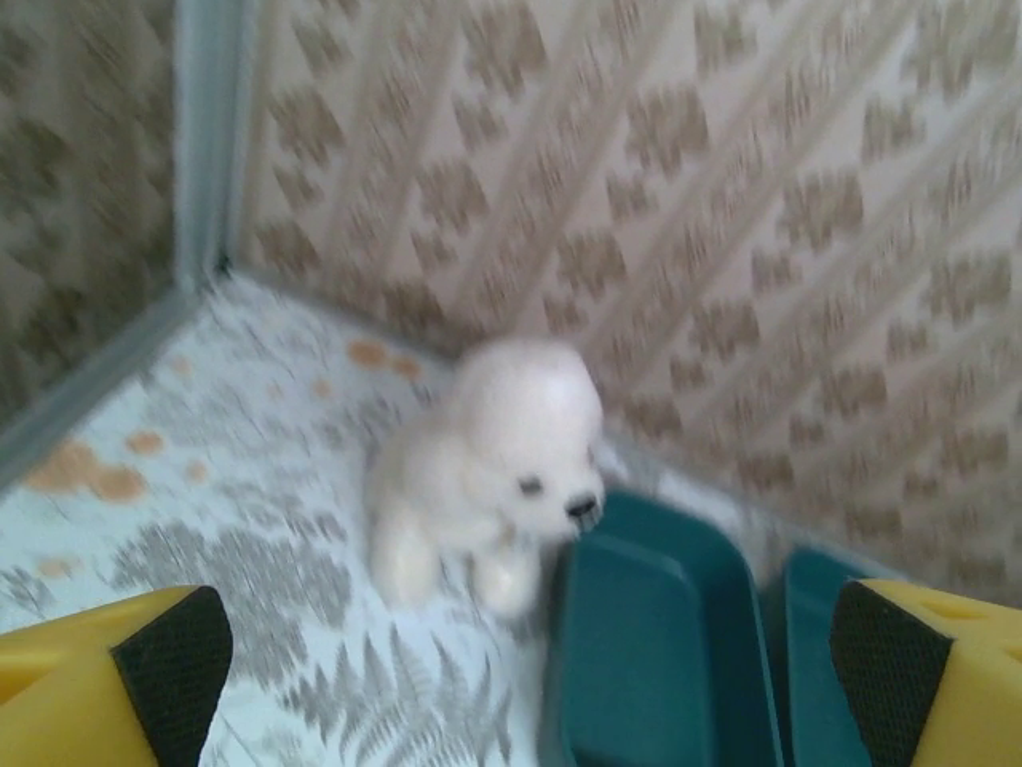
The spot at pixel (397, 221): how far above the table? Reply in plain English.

Its height is 112 millimeters.

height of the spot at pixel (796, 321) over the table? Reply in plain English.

Its height is 202 millimeters.

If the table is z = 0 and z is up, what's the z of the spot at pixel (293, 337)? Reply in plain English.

It's 0 millimeters up.

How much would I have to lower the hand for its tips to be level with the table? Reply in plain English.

The tips are 357 millimeters up.

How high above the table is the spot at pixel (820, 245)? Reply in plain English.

Its height is 272 millimeters.

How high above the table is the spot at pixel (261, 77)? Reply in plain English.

It's 185 millimeters up.

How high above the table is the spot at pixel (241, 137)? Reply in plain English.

It's 126 millimeters up.

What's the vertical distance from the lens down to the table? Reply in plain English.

The camera is at 440 millimeters.

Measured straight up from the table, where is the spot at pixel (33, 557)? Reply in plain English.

It's 0 millimeters up.

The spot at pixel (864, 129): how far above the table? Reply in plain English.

Its height is 361 millimeters.

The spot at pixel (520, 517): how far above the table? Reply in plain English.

Its height is 139 millimeters.

